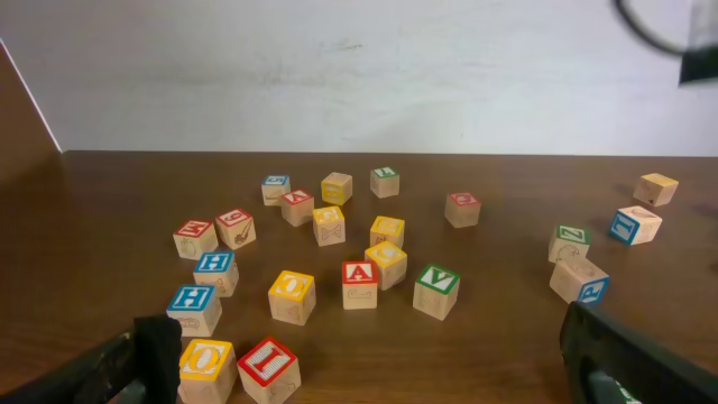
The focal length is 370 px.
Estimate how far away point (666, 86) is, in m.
0.548
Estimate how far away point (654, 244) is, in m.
0.401
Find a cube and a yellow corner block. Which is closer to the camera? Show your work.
Cube: pixel (438, 282), depth ≈ 30.8 cm
Yellow corner block: pixel (205, 354), depth ≈ 24.8 cm
Depths: 24.8 < 30.8
Answer: yellow corner block
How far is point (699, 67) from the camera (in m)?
0.254
